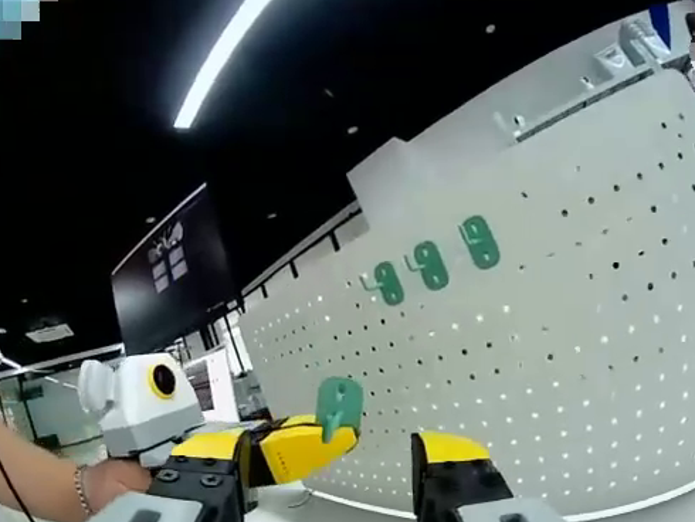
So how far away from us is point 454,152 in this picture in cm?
256.9 centimetres.

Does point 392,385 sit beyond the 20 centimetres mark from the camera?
Yep.

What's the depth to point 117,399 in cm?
14.2 centimetres.

